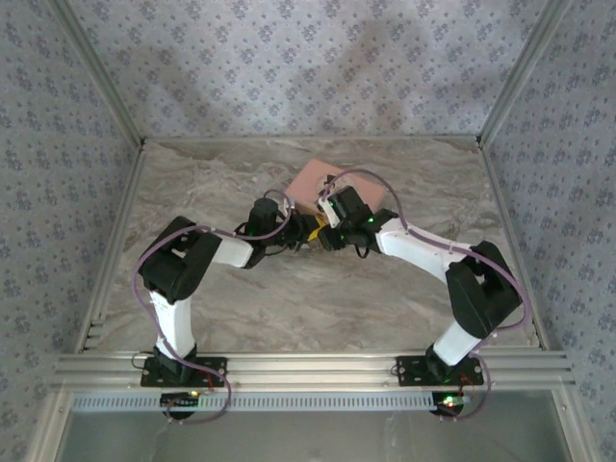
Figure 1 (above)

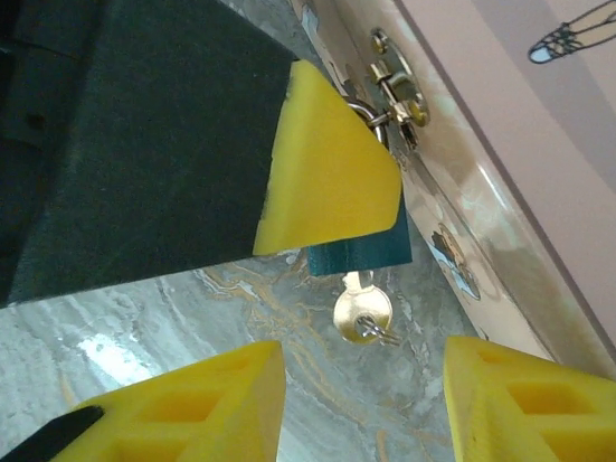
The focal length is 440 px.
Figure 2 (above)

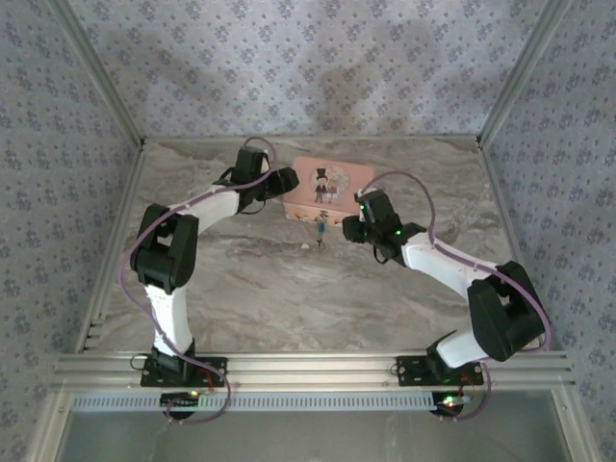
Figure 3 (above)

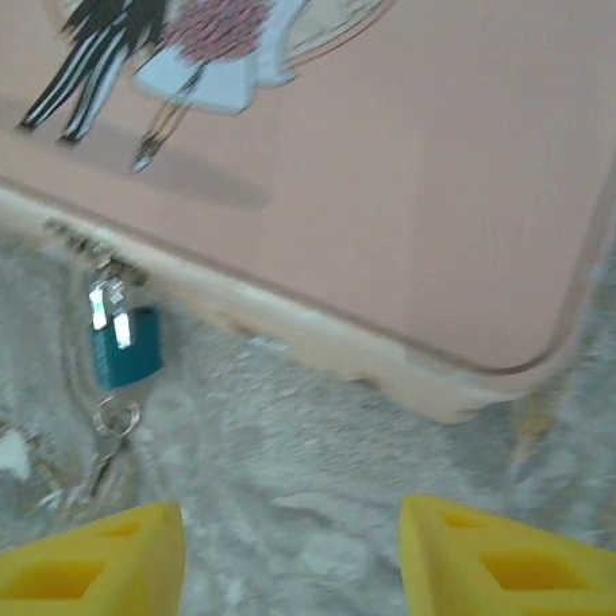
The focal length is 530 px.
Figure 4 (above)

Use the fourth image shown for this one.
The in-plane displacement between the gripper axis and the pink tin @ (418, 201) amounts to 3.0 cm to the right and 4.6 cm up.
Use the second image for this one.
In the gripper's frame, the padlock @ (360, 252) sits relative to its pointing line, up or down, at 1.8 cm up.
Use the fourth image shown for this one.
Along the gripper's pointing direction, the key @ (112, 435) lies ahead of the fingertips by 9.8 cm.
